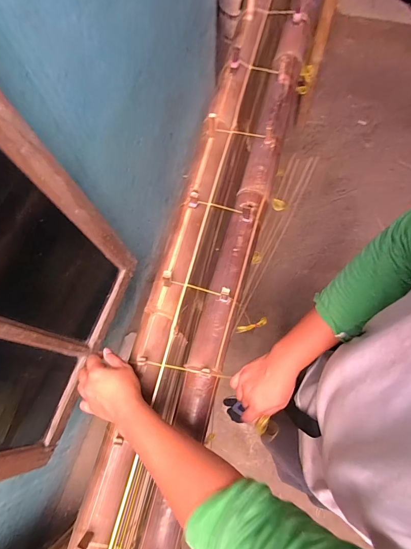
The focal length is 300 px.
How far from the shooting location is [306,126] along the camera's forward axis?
183.0 cm

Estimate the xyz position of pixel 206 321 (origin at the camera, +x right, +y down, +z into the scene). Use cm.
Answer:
(0.1, 10.1, 61.1)

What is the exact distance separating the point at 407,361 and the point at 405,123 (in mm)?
2105

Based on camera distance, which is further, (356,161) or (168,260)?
(356,161)

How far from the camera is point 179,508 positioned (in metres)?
0.33

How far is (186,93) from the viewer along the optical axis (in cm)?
133.0

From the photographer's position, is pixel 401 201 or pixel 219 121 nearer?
pixel 219 121

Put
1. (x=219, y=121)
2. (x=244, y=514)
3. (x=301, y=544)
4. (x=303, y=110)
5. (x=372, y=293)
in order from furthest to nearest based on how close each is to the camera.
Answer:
(x=303, y=110) → (x=219, y=121) → (x=372, y=293) → (x=244, y=514) → (x=301, y=544)

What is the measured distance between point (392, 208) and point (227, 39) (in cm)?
136.0

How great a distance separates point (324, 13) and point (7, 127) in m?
1.36

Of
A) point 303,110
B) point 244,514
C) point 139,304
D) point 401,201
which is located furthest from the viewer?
point 303,110

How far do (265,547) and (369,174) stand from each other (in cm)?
187.9

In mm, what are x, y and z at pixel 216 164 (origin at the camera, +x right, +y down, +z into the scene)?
(23, -233, 699)

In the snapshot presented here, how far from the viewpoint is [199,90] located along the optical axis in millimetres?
1421

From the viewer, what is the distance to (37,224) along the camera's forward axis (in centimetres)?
74.2

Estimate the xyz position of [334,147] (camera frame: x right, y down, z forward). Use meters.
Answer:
(0.728, -0.697, 1.811)

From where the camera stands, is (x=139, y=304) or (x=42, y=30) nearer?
(x=42, y=30)

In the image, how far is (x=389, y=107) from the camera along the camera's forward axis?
1.88 m

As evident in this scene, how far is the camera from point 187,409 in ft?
1.75

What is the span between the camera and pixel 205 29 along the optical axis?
132.5 cm

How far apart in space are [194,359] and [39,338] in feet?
1.01

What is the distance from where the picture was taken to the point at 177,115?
1.32 metres

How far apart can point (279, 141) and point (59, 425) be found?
0.84 meters
